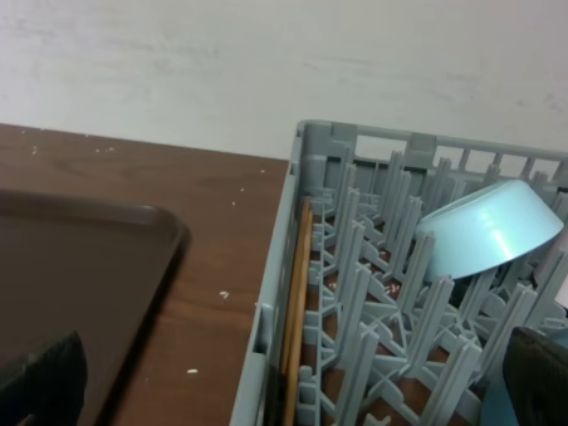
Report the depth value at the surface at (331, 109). 574 mm.
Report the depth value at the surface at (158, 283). 346 mm.
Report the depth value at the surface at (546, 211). 303 mm.
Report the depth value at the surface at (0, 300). 318 mm.
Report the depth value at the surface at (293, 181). 331 mm.
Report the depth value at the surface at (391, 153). 470 mm.
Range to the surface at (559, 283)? 302 mm.
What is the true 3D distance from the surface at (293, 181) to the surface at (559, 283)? 220 mm.
